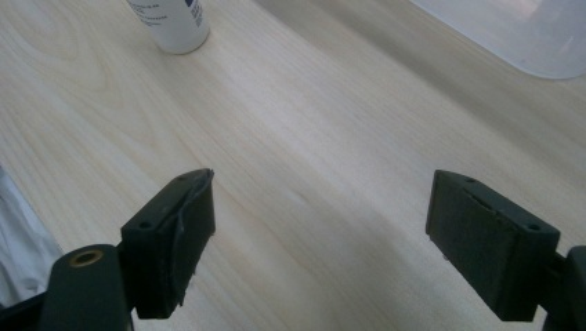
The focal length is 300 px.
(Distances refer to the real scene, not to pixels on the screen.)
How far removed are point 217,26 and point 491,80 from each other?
14.8 centimetres

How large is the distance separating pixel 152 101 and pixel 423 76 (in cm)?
14.1

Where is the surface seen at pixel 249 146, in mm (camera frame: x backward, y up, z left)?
(-146, 10, 21)

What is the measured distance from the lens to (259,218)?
5.34 inches

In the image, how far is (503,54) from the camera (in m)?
0.154

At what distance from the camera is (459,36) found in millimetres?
159

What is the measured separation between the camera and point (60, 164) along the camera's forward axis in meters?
0.149

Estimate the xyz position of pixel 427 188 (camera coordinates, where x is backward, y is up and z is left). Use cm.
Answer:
(-13.6, -1.0, -6.2)

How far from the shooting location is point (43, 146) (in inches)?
6.02

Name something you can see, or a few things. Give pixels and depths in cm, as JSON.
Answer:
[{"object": "small white bottle", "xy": [172, 24], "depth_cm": 14.3}]

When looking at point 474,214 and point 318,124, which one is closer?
point 474,214

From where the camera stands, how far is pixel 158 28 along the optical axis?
144 mm

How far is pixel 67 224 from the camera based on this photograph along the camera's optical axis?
140mm

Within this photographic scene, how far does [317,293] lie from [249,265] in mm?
31

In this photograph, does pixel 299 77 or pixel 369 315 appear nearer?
pixel 369 315

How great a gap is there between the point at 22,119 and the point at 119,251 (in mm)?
149

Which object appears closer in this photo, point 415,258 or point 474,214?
point 474,214

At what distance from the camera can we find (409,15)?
164 millimetres
